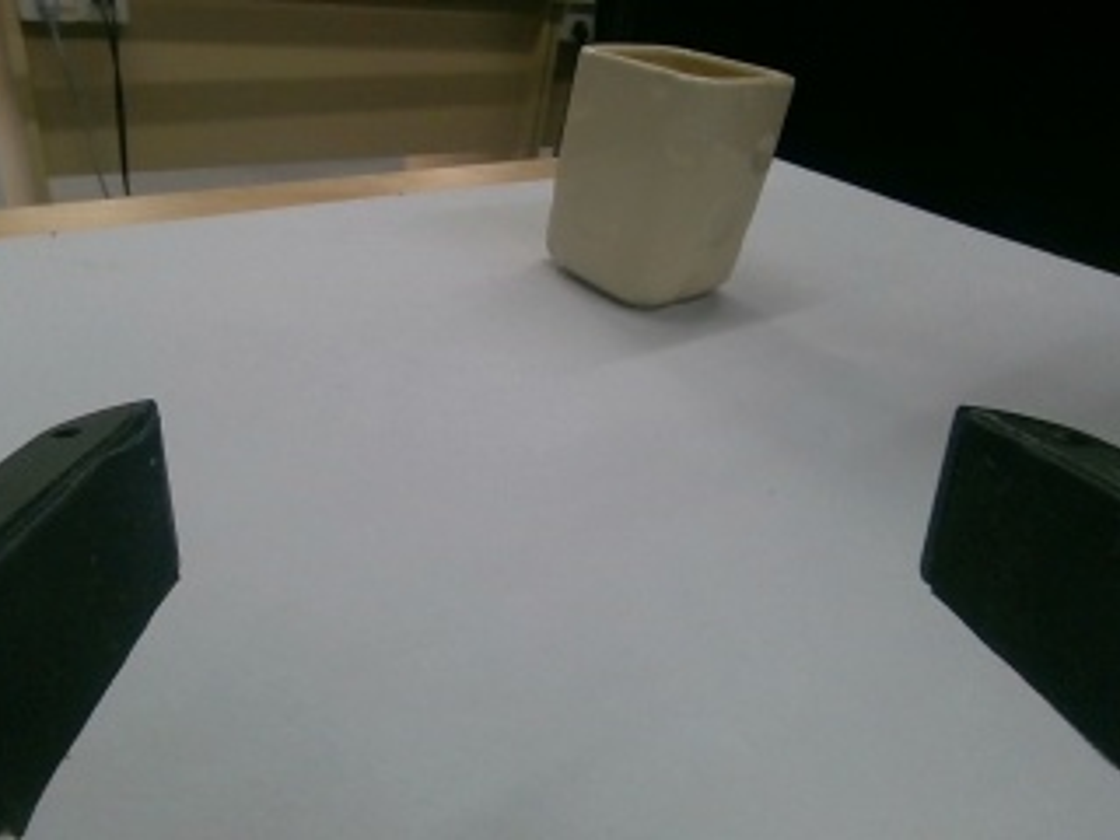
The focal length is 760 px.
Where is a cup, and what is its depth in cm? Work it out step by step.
Position in the image: (670, 166)
Endpoints: (562, 156), (757, 199)
Apparent span = √((757 - 562)² + (199 - 156)²) = 200 px
Actual span ≈ 9.6 cm
Distance from the camera = focal length · actual span / apparent span = 760 · 9.6 / 200 = 36.5 cm
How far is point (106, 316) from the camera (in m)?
0.311
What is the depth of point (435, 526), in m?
0.233
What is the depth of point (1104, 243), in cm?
77.1
